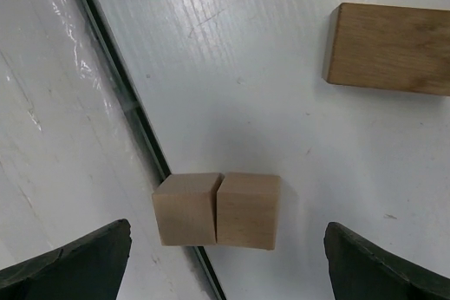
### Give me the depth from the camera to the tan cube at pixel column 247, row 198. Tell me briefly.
Maybe 162 mm.

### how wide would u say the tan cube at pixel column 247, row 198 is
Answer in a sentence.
My estimate is 29 mm.

